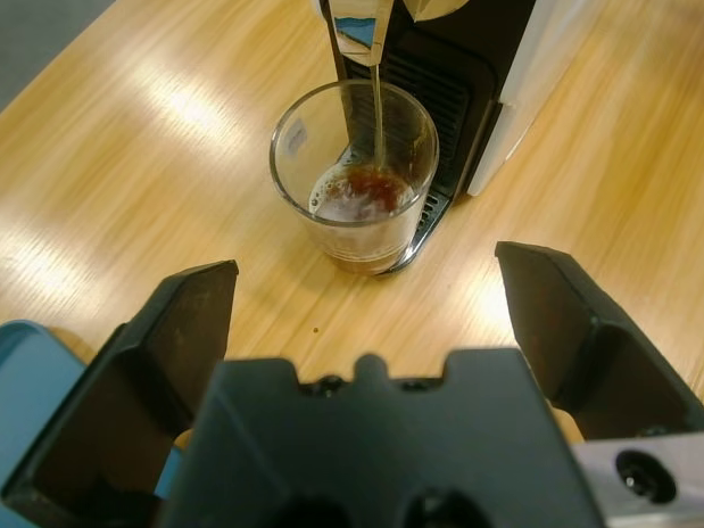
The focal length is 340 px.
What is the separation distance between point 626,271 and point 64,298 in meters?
0.40

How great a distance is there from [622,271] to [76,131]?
450mm

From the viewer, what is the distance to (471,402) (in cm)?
4.8

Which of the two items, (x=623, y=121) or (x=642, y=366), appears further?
(x=623, y=121)

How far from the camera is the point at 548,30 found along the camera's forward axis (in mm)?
122

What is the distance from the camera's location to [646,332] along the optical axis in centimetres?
21.0

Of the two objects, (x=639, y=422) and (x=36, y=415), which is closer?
(x=639, y=422)

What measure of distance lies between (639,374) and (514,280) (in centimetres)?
4.6

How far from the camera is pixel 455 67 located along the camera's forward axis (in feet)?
0.47

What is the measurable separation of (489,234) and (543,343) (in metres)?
0.17

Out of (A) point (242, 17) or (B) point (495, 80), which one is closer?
(B) point (495, 80)

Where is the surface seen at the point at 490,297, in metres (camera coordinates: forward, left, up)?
(0.227, -0.095, -0.023)

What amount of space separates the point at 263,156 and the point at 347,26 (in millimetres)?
176

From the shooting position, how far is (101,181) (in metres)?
0.29

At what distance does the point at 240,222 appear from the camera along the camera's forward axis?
0.26m

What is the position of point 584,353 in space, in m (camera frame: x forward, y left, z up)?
(0.074, -0.053, -0.020)

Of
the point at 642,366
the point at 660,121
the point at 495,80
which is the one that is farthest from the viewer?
the point at 660,121

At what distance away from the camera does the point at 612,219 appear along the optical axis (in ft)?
0.78

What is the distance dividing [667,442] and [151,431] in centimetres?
10.0

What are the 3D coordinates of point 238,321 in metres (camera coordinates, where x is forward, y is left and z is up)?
(0.238, 0.080, -0.041)

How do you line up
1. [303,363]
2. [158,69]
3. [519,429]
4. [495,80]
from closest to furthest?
[519,429], [495,80], [303,363], [158,69]

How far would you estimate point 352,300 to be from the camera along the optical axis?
0.23 m

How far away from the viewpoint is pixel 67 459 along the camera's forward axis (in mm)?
56
